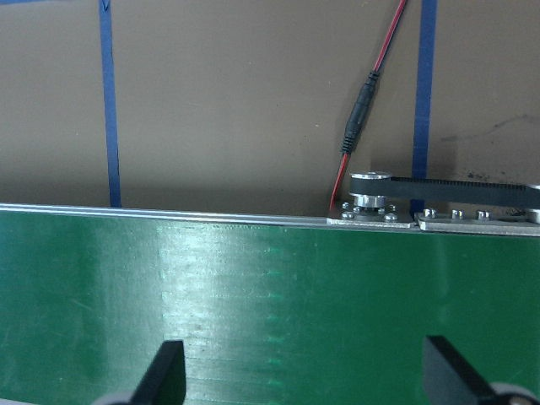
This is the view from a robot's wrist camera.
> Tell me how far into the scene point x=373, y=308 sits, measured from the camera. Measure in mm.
230
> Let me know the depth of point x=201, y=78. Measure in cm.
30.0
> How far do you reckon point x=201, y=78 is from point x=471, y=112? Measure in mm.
197
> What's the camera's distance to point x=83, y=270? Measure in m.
0.265
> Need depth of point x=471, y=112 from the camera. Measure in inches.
10.5
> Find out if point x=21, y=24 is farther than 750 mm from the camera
No.
